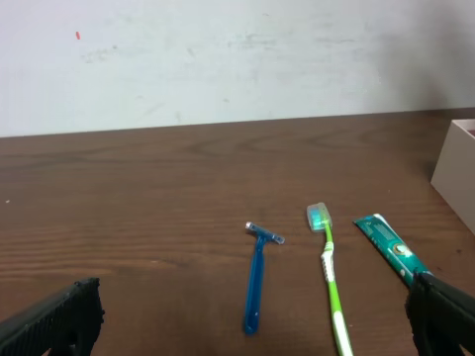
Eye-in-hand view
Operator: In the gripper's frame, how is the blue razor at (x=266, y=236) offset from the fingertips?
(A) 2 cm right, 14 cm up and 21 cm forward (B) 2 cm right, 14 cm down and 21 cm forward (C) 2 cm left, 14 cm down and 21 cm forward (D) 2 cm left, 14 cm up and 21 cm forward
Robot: (B) 2 cm right, 14 cm down and 21 cm forward
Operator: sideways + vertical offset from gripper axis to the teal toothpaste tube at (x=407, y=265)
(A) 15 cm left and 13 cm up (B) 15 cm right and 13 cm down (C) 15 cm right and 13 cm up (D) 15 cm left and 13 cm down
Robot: (B) 15 cm right and 13 cm down
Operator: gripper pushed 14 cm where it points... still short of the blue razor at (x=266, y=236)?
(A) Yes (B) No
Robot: (A) Yes
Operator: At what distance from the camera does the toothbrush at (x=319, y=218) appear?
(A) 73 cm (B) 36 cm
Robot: (B) 36 cm
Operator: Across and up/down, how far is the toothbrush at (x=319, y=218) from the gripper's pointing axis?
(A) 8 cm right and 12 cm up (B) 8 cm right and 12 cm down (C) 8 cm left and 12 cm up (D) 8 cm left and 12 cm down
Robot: (B) 8 cm right and 12 cm down
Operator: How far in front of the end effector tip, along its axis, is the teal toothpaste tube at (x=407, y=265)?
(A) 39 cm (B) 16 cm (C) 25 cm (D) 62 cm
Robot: (B) 16 cm
